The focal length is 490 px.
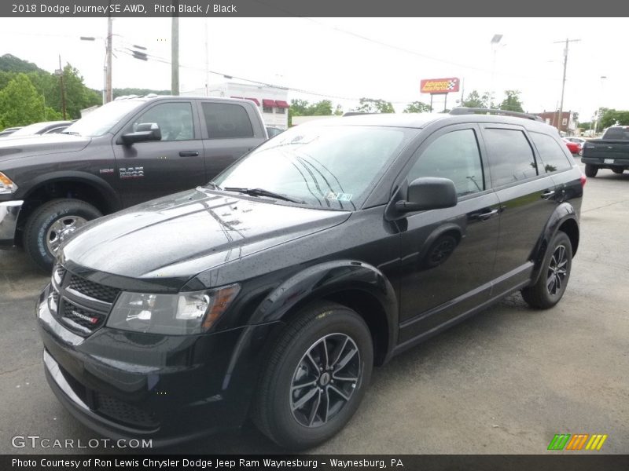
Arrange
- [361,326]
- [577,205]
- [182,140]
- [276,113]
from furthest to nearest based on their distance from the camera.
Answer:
1. [276,113]
2. [182,140]
3. [577,205]
4. [361,326]

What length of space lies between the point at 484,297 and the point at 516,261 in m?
0.53

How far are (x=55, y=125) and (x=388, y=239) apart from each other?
1137 centimetres

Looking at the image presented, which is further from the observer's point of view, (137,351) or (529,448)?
(529,448)

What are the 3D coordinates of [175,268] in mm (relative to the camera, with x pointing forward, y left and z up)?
(2154, 605, -142)

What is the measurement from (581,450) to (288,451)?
157 cm

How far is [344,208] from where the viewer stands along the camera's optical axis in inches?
110

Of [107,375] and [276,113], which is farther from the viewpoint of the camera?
[276,113]

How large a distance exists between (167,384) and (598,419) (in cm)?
250

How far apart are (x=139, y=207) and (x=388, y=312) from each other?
170 centimetres

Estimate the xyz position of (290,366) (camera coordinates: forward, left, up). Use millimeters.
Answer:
(2283, 111, -608)

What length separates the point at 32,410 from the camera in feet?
9.33

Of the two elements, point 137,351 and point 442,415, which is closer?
point 137,351

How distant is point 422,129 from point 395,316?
1229mm

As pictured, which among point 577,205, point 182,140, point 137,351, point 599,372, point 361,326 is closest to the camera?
point 137,351

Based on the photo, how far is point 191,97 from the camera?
6254 mm

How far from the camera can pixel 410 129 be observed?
3223 millimetres

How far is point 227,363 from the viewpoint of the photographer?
2.10 m

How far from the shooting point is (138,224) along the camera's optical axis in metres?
2.72

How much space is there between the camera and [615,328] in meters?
4.29

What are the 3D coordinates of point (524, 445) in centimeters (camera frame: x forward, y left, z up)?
(266, -113, -113)

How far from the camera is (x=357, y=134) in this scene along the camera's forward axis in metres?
3.39

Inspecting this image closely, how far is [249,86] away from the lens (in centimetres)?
5806
